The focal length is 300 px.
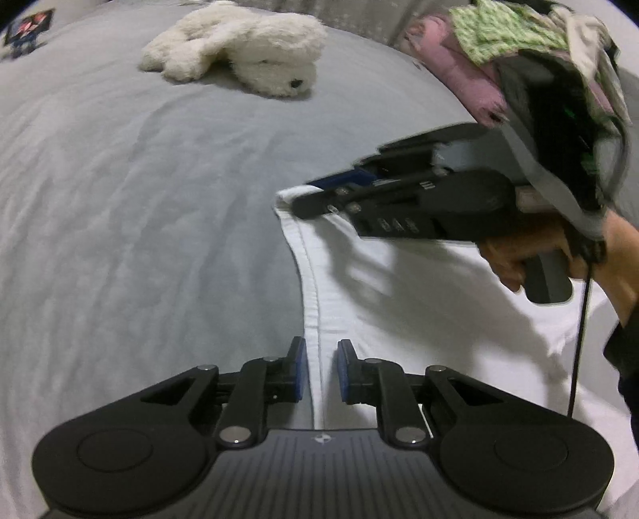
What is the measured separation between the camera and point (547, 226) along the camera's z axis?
133mm

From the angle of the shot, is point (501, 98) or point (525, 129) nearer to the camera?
point (525, 129)

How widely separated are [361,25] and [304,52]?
6.814 feet

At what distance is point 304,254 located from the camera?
202mm

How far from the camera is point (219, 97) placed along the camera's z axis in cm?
29.1

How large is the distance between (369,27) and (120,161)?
2.330 meters

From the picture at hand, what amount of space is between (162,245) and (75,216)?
7.7 centimetres

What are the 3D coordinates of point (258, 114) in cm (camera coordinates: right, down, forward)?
(-7.0, -17.9, 29.2)

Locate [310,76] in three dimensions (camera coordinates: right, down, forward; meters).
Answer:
(-0.016, -0.280, 0.350)

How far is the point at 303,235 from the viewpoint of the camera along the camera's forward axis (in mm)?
211

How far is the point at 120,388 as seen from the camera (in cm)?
11.6

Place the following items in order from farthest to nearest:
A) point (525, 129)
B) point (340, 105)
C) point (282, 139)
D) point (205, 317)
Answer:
point (340, 105) → point (282, 139) → point (205, 317) → point (525, 129)

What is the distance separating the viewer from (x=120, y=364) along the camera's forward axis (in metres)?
0.122

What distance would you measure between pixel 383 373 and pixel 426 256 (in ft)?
0.561

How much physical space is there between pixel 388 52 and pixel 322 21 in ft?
3.930

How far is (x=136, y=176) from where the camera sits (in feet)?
0.621

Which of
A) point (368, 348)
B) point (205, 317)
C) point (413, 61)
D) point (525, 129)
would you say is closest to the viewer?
point (525, 129)

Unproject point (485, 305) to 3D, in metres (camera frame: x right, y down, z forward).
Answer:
(0.143, 0.026, 0.232)

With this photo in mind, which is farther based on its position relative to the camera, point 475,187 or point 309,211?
point 309,211

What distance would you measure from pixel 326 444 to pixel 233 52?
417mm

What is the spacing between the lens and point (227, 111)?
276 millimetres

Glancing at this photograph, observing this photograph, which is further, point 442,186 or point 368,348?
point 368,348

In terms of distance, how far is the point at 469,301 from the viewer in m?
0.228
